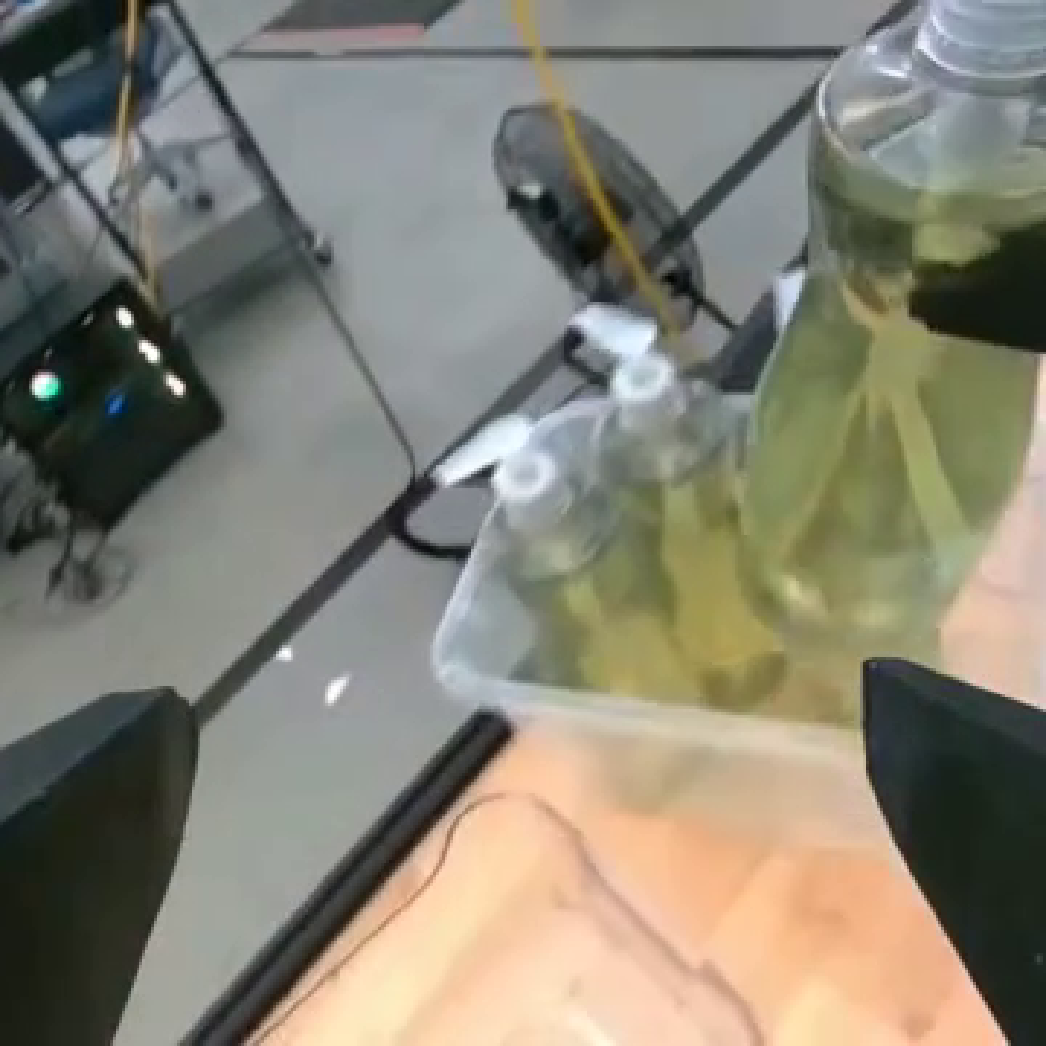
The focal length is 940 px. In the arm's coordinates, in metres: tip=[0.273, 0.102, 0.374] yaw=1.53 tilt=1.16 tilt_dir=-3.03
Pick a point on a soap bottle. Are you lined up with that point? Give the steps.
Soap bottle: at (576, 576)
Where the gripper would land if lowered straight down: below the image
Error right in the image ≈ -0.018 m
Error up in the image ≈ 0.193 m
Image right, in the arm's axes = (cos(yaw), sin(yaw)) = (cos(1.53), sin(1.53)) = (0.041, 0.999)
Image up, in the arm's axes = (-sin(yaw), cos(yaw)) = (-0.999, 0.041)
Move = error right × image right + error up × image up = -0.018 × (0.041, 0.999) + 0.193 × (-0.999, 0.041) = (-0.194, -0.010) m
Goal = tip + move = (0.273, 0.102) + (-0.194, -0.010) = (0.079, 0.092) m
Distance to move = √((-0.194)² + (-0.010)²) = 0.194 m
Lined up (within 0.02 m)? 0.194 ≥ 0.02, so no
